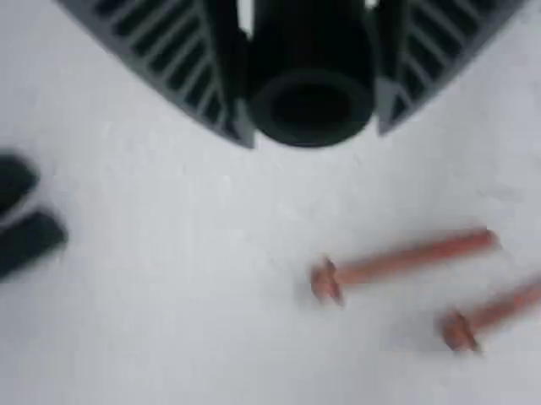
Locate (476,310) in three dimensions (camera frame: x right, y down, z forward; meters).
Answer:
(0.146, 0.079, 0.267)

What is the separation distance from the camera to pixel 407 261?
0.280 metres

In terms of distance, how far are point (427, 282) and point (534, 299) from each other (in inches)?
2.67

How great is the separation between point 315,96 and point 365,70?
1.6 centimetres

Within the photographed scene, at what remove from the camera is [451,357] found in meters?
0.266

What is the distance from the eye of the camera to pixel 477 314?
266 mm

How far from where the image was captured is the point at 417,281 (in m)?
0.279

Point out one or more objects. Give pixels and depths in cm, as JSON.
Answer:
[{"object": "black sleeve", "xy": [311, 94], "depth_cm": 9.5}]

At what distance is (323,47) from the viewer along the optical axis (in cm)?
7.9

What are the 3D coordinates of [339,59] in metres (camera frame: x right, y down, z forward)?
(0.015, -0.028, 0.079)

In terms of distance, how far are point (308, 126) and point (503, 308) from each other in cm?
24.4

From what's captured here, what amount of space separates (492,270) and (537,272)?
0.028 meters

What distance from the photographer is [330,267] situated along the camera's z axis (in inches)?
11.49

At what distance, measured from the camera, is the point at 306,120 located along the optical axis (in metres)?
0.096

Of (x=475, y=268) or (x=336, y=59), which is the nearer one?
(x=336, y=59)

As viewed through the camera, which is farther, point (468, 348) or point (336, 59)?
point (468, 348)

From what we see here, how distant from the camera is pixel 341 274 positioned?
29.3 cm
